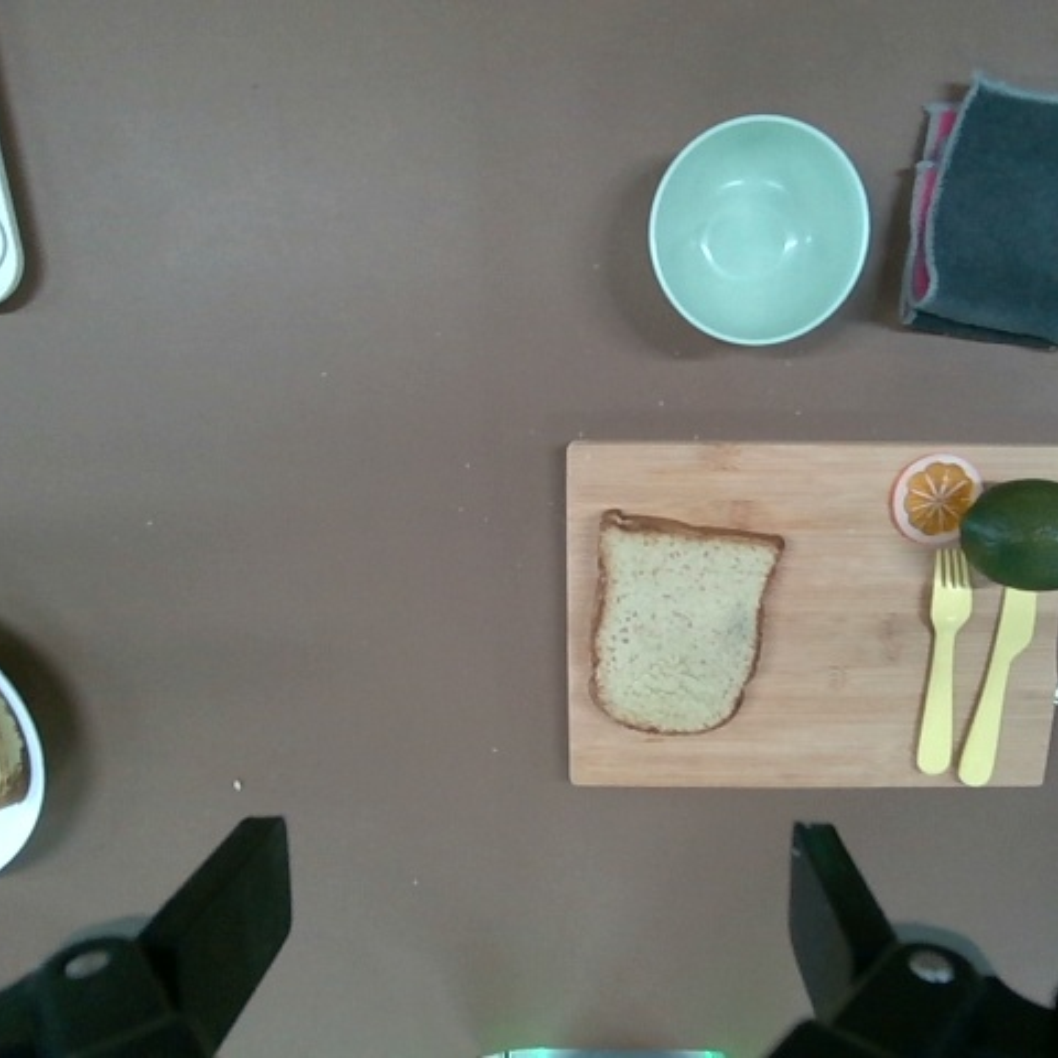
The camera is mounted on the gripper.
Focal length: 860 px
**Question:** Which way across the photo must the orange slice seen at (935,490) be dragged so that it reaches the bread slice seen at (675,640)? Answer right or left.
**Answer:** left

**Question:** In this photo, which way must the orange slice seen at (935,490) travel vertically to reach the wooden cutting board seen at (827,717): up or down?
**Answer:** down

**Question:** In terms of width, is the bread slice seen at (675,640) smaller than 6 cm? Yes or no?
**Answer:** no

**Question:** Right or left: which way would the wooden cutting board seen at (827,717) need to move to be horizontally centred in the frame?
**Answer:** left

